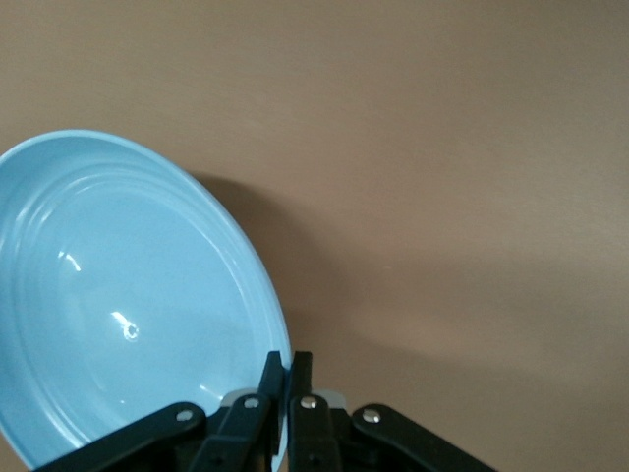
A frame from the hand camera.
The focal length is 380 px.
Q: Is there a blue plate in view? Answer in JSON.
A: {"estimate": true}
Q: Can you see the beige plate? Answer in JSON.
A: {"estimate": false}
